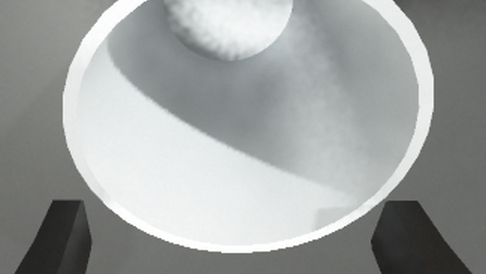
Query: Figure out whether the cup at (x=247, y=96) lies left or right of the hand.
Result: right
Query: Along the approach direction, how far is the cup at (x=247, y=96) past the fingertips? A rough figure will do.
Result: 3 inches
